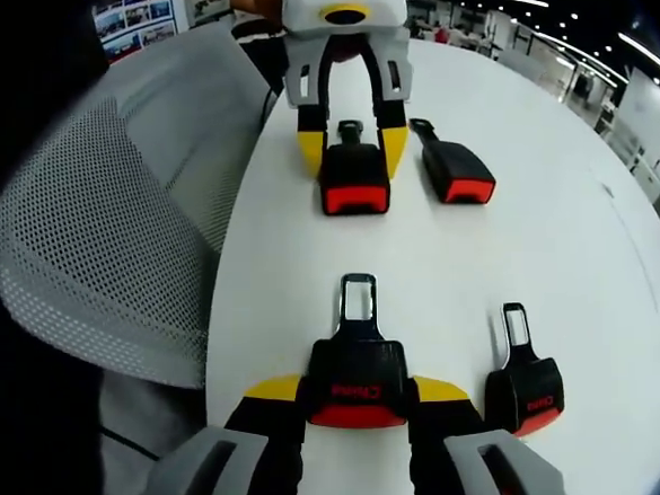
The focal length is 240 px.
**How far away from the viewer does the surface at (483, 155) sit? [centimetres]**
24.1 centimetres.

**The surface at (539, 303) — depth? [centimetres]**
13.5 centimetres.

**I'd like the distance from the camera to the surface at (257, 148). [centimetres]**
26.7 centimetres.

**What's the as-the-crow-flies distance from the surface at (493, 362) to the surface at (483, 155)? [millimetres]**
245 millimetres.

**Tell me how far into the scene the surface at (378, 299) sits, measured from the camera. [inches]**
6.0 inches.

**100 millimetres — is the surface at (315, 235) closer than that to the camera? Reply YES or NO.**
NO.

